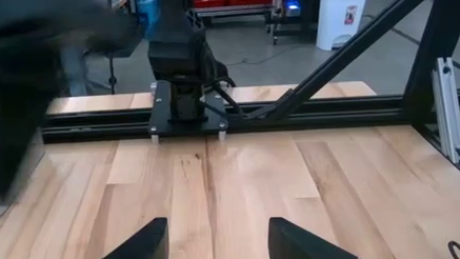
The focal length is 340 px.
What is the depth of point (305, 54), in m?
3.253
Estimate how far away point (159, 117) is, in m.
0.561
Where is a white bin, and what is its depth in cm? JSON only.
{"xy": [347, 4], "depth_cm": 311.0}
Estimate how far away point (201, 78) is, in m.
0.503
